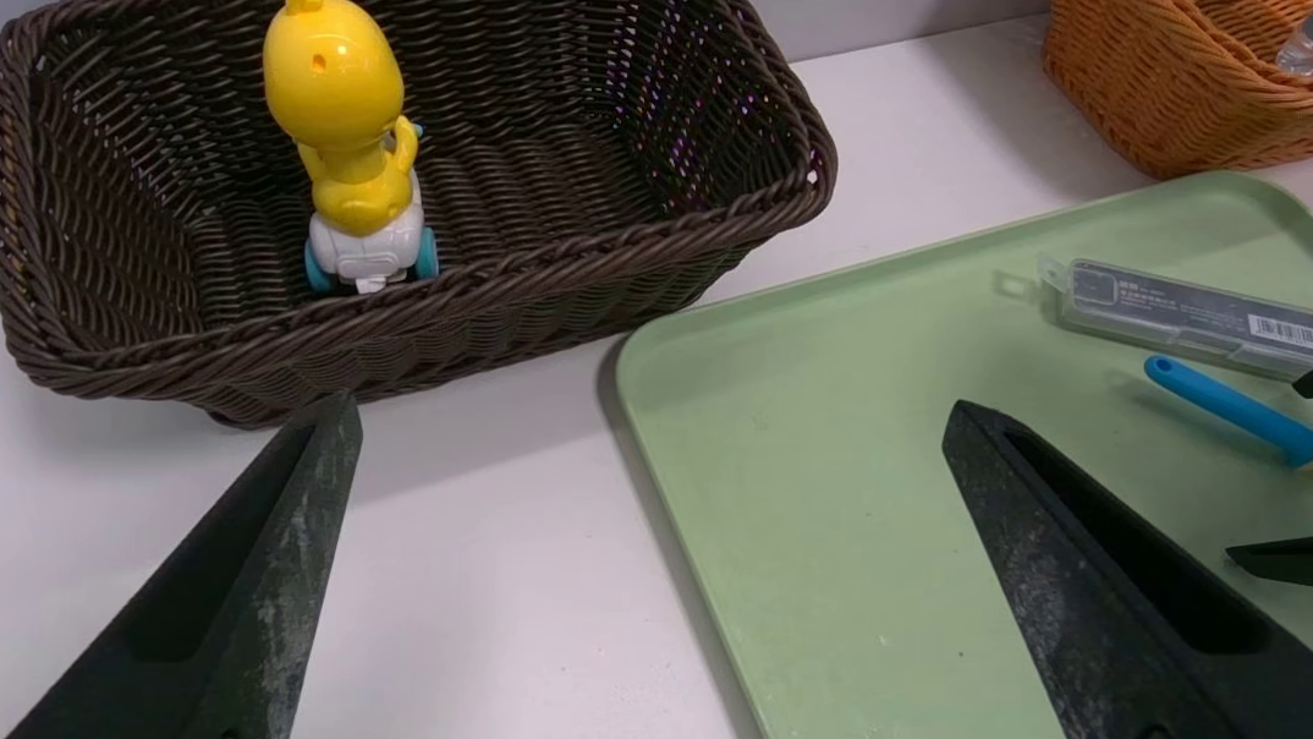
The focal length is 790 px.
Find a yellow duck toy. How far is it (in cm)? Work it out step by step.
Position in the image: (331, 75)
Edge pixels: (290, 135), (403, 83)
Span in pixels = √((403 - 290)² + (135 - 83)²) = 124 px
Physical span ≈ 4.7 cm
Depth = focal length · physical span / span in pixels = 790 · 4.7 / 124 = 29.9 cm
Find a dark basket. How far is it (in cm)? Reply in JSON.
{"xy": [625, 157], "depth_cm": 41.8}
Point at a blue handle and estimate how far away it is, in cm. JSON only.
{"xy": [1212, 395], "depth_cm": 34.1}
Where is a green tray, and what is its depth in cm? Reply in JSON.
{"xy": [789, 387], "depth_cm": 36.1}
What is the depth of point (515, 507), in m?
0.334
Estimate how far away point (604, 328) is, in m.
0.362
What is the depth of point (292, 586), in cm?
9.2
